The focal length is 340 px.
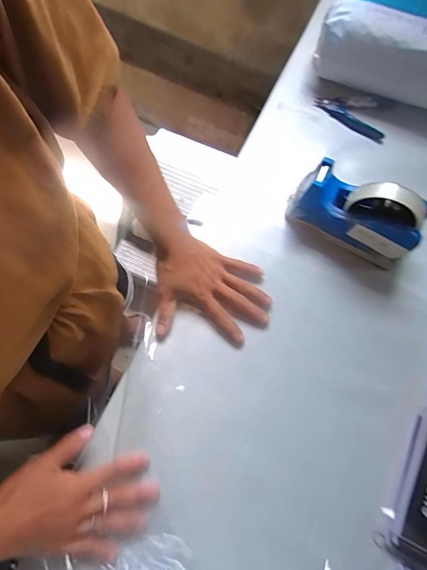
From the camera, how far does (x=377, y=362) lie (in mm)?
436

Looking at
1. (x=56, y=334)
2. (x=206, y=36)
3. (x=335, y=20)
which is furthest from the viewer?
(x=206, y=36)

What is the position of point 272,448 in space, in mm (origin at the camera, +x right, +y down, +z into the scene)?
(70, 196, 411)

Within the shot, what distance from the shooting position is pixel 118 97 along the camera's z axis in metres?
0.330

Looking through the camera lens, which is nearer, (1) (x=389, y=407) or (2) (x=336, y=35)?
(1) (x=389, y=407)

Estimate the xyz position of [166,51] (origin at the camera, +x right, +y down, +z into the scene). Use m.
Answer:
(-0.173, -0.849, 1.194)

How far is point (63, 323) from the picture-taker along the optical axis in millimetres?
383

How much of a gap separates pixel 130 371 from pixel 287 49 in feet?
3.459

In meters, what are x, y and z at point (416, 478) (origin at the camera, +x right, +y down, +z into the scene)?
(0.227, 0.218, 0.395)

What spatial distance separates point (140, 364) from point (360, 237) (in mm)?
325

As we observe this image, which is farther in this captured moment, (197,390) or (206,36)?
(206,36)

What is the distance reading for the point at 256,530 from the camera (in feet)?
1.274

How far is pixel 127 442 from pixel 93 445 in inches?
1.51

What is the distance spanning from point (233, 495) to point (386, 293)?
319 mm

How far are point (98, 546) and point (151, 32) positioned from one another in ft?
4.667

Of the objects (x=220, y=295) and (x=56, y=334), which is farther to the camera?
(x=220, y=295)

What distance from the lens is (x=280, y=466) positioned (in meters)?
0.406

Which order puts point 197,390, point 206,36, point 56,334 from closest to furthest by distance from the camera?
1. point 56,334
2. point 197,390
3. point 206,36

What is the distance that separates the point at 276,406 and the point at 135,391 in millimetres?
174

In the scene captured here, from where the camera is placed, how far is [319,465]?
406mm

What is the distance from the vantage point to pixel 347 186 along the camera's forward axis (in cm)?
43.6

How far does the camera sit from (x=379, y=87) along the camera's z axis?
0.516 meters

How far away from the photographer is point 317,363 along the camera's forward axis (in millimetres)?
437
